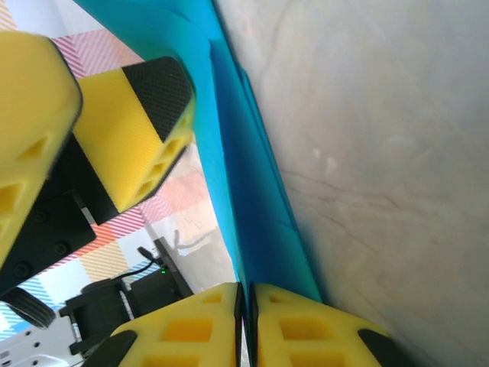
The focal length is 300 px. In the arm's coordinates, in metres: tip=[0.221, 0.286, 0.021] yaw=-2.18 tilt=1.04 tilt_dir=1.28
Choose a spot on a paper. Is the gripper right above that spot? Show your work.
Paper: at (244, 176)
Going straight down, the gripper lands at: (283, 275)
Error right in the picture ≈ -0.014 m
Error up in the picture ≈ 0.035 m
Picture right, in the arm's axes = (cos(yaw), sin(yaw)) = (cos(-2.18), sin(-2.18)) = (-0.572, -0.820)
Picture up, in the arm's axes = (-sin(yaw), cos(yaw)) = (0.820, -0.572)
Move = error right × picture right + error up × picture up = -0.014 × (-0.572, -0.820) + 0.035 × (0.820, -0.572) = (0.037, -0.009) m
Target = tip + move = (0.221, 0.286) + (0.037, -0.009) = (0.258, 0.277) m
Length of the move = √(0.037² + (-0.009)²) = 0.038 m
Lined up (within 0.02 m)? 0.038 ≥ 0.02, so no
